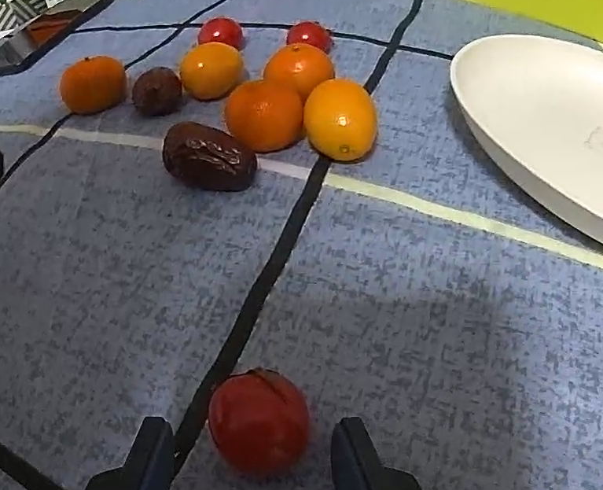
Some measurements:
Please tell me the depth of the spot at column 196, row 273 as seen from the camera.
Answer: 17.1 cm
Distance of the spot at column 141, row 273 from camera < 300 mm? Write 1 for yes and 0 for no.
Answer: 1
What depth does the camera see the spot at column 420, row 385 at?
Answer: 13.8 cm
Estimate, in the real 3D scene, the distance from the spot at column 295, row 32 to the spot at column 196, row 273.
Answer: 18.6 cm
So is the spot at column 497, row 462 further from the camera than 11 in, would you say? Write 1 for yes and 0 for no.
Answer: 0
